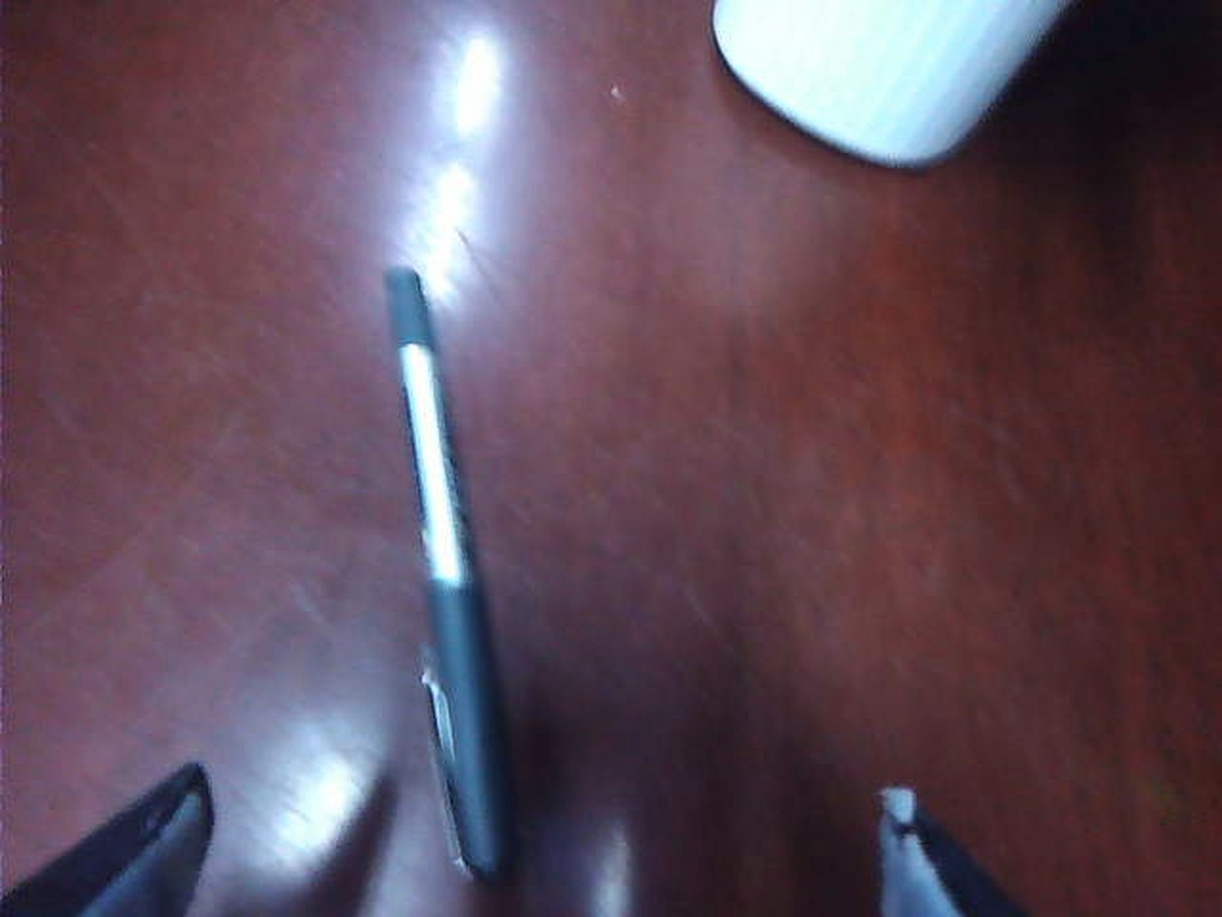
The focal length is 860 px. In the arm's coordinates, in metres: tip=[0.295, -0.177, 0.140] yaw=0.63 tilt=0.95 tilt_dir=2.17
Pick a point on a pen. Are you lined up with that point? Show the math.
Pen: at (461, 667)
Spot straight below the gripper: (553, 837)
Gap right in the picture ≈ -0.021 m
Gap up in the picture ≈ 0.032 m
Picture right, in the arm's axes = (cos(yaw), sin(yaw)) = (cos(0.63), sin(0.63)) = (0.808, 0.589)
Picture up, in the arm's axes = (-sin(yaw), cos(yaw)) = (-0.589, 0.808)
Move = gap right * picture right + gap up * picture up = -0.021 * (0.808, 0.589) + 0.032 * (-0.589, 0.808) = (-0.036, 0.013) m
Target = tip + move = (0.295, -0.177) + (-0.036, 0.013) = (0.259, -0.164) m
Distance to move = sqrt((-0.036)^2 + 0.013^2) = 0.038 m
Lined up (within 0.02 m)? 0.038 >= 0.02, so no
